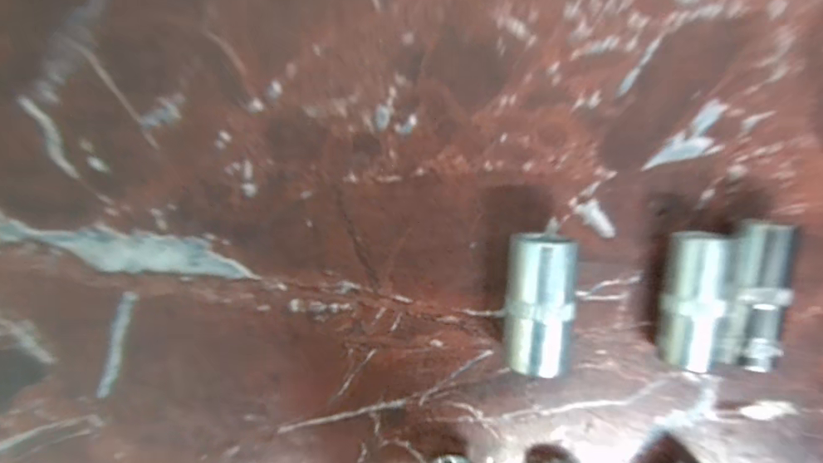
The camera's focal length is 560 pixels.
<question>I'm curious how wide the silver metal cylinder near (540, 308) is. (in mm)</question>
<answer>13 mm.</answer>
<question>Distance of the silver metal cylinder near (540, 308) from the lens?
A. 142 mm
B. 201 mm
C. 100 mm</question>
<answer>C. 100 mm</answer>
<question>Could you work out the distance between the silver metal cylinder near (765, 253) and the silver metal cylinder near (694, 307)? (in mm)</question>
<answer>15 mm.</answer>
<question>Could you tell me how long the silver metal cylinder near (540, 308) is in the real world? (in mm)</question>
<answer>25 mm.</answer>
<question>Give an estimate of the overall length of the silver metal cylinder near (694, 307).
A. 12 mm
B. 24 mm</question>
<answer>B. 24 mm</answer>
